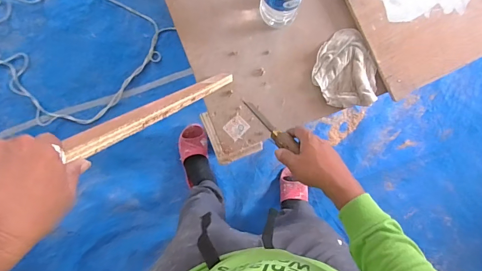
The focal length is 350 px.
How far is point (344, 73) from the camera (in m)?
0.71
